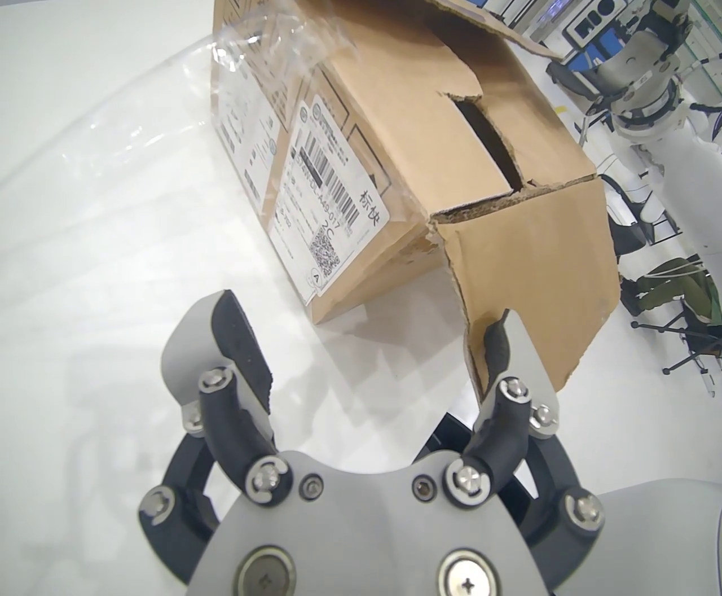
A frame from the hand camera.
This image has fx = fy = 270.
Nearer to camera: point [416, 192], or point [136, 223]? point [416, 192]
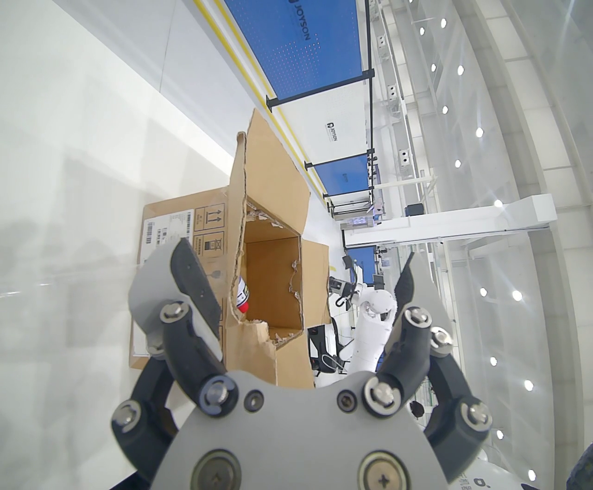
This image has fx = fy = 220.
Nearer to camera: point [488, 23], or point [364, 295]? point [364, 295]
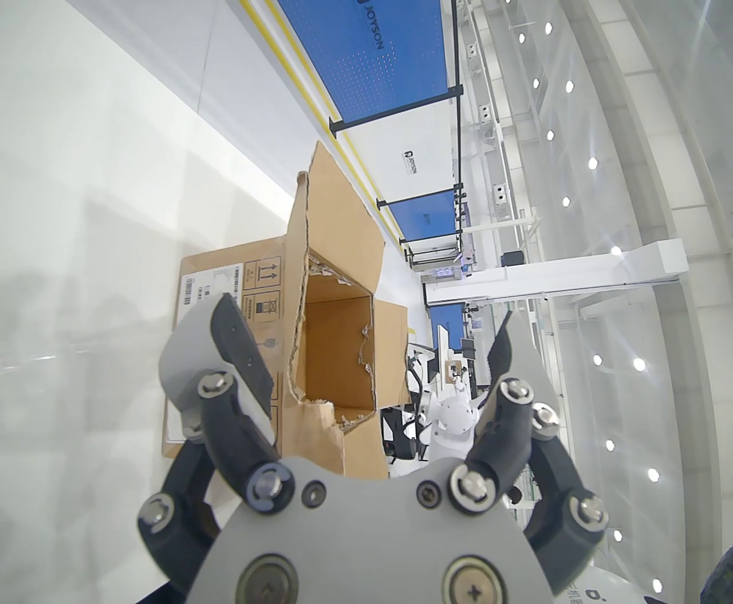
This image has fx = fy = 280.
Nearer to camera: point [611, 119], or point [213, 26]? point [213, 26]
